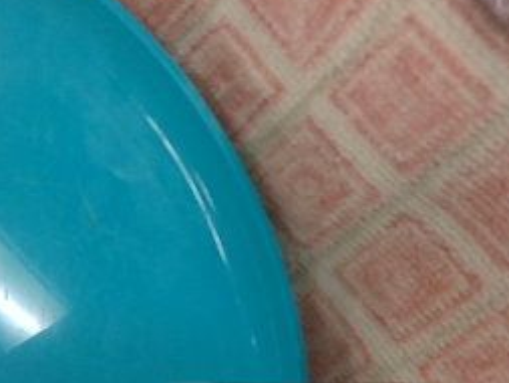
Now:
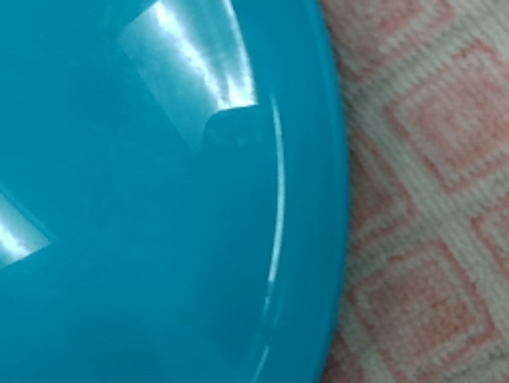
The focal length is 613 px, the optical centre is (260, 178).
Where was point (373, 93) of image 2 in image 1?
[323, 260]
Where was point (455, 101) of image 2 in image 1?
[393, 267]
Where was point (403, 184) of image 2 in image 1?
[358, 338]
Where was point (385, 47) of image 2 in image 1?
[328, 222]
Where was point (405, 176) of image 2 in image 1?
[359, 331]
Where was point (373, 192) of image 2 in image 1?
[334, 345]
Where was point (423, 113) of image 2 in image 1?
[368, 277]
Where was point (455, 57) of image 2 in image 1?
[388, 230]
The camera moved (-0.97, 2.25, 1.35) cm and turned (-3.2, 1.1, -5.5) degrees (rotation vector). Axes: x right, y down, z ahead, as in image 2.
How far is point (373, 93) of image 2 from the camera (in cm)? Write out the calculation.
Same point in image 1: (323, 260)
Lens distortion: small
With the camera's turn undone = (323, 260) rotated by (3.2, -1.1, 5.5) degrees = (304, 230)
Disparity in y = 230 − 93 = 137 px
Pixels from centre = 230 − 178 = 52 px
Depth = (focal length × move down − pixels from centre × move ahead) ÷ disparity = (613 × 2.25 − 52 × 1.35) ÷ 137 = (1379.25 − 70.2) ÷ 137 = 1309.05 ÷ 137 = 9.6 cm
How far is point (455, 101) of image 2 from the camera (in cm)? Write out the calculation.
Same point in image 1: (393, 267)
Lens distortion: small
With the camera's turn undone = (393, 267) rotated by (3.2, -1.1, 5.5) degrees = (372, 244)
Disparity in y = 244 − 101 = 143 px
Pixels from centre = 244 − 178 = 66 px
Depth = (focal length × move down − pixels from centre × move ahead) ÷ disparity = (613 × 2.25 − 66 × 1.35) ÷ 143 = (1379.25 − 89.1) ÷ 143 = 1290.15 ÷ 143 = 9.0 cm
